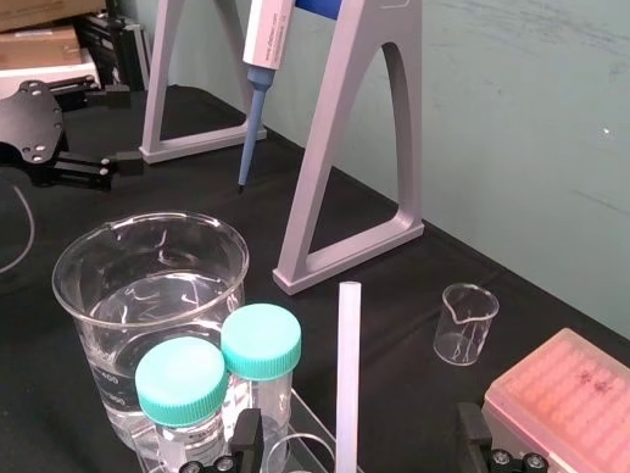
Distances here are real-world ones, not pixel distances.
[request] How far off is the point at <361, 458> from the point at <548, 81>?
[reply] Approx. 54.1 cm.
[request] In this picture, how far from the camera is the point at <361, 458>?
[reply] Approx. 28.7 cm.
[request] Estimate the distance from the camera to the point at <42, 229>.
[reply] Approx. 46.7 cm.
[request] the point at <113, 417> or the point at <291, 170> nearer to camera
[reply] The point at <113, 417>.
[request] depth check: the point at <40, 139> vs the point at <324, 268>, which is farther
[reply] The point at <324, 268>.
[request] What's the z-distance of the point at <548, 81> from the camera?
[reply] Approx. 61.2 cm.
[request] How far is it from the point at <291, 170> over to the point at <324, 268>?
[reply] Approx. 20.0 cm.
